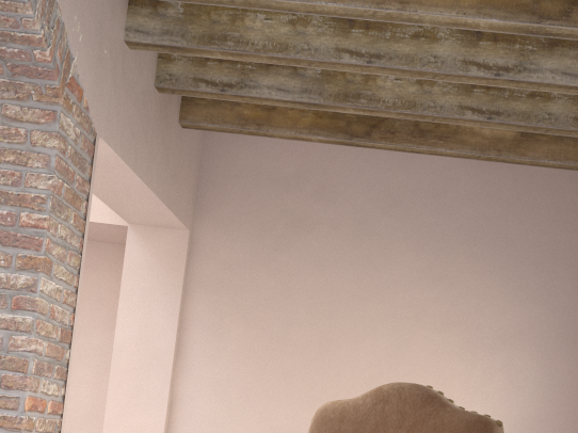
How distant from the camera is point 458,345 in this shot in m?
5.87

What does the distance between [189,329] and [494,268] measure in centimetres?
190

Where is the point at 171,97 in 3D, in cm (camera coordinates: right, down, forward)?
(-62, -59, 550)

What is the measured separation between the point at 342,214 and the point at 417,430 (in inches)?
167

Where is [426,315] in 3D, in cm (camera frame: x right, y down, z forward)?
(83, 58, 593)

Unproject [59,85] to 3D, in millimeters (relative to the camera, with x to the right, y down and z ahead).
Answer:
(-861, -464, 3923)

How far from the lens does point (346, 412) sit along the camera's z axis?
2.06 meters

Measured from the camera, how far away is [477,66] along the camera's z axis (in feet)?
14.6

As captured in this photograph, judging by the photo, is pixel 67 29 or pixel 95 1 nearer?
pixel 67 29

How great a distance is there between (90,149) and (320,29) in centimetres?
112

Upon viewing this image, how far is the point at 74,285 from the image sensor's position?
13.7 ft

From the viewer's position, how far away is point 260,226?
243 inches

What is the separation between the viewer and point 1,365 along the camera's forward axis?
375cm

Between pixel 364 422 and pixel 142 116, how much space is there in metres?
3.24

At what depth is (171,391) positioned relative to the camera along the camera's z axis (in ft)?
19.6

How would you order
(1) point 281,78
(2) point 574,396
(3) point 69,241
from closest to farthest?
(3) point 69,241 → (1) point 281,78 → (2) point 574,396

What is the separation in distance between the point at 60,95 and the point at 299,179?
2.45m

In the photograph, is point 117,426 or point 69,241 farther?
point 117,426

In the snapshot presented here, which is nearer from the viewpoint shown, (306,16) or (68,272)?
(68,272)

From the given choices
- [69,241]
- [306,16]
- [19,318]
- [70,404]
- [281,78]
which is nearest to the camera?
[19,318]

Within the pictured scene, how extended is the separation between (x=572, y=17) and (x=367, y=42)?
37.3 inches

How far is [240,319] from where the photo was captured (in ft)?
19.9

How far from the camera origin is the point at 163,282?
19.9ft
